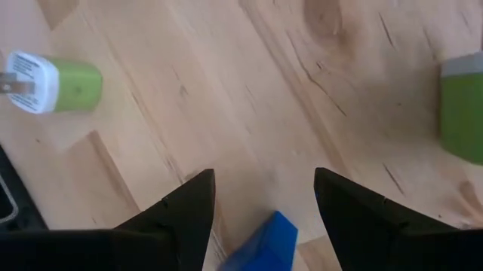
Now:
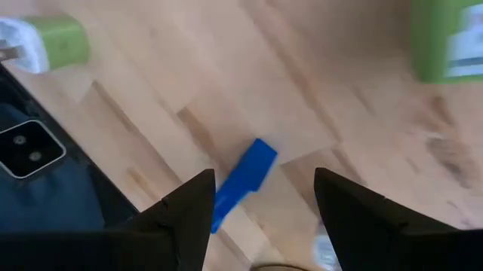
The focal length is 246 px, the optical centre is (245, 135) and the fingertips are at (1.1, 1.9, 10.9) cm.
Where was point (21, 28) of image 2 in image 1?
[41, 65]
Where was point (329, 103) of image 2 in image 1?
[361, 177]
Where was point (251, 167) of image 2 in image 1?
[272, 248]
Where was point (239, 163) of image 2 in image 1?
[255, 242]
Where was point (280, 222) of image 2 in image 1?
out of view
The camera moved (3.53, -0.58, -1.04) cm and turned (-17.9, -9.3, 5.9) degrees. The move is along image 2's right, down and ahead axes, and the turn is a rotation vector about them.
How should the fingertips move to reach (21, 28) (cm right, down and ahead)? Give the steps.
Same point in image 1: (41, 65)
Lens distortion: small
Without the rotation = (41, 65) rotated by (17.9, 9.3, -5.9) degrees = (71, 7)
Disparity in x = 71 - 21 = 50 px
Pixels from centre = 71 - 245 = -174 px
Depth = (focal length * move right - pixels from centre * move ahead) / disparity = (246 * 3.53 - (-174) * (-1.04)) / 50 = (868.38 - 180.96) / 50 = 687.42 / 50 = 13.7 cm
Right of the camera ≈ -12.7 cm
Down from the camera ≈ -6.1 cm
Offset = (right, down, depth) - fingertips = (-12.7, -6.1, 13.7) - (1.1, 1.9, 10.9) = (-13.8, -8.0, 2.8) cm
Between the fingers? no
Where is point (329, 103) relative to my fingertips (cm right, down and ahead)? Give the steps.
Same point in image 1: (361, 177)
Lens distortion: small
Without the rotation = (361, 177) rotated by (17.9, 9.3, -5.9) degrees = (415, 84)
Disparity in x = 415 - 329 = 86 px
Pixels from centre = 415 - 245 = 170 px
Depth = (focal length * move right - pixels from centre * move ahead) / disparity = (246 * 3.53 - 170 * (-1.04)) / 86 = (868.38 - (-176.8)) / 86 = 1045.18 / 86 = 12.2 cm
Right of the camera = (x - centre x) * depth / focal length = (329 - 245) * 12.2 / 246 = 4.2 cm
Down from the camera = (y - centre y) * depth / focal length = (103 - 135) * 12.2 / 246 = -1.6 cm
Offset = (right, down, depth) - fingertips = (4.2, -1.6, 12.2) - (1.1, 1.9, 10.9) = (3.1, -3.5, 1.3) cm
Between the fingers? no
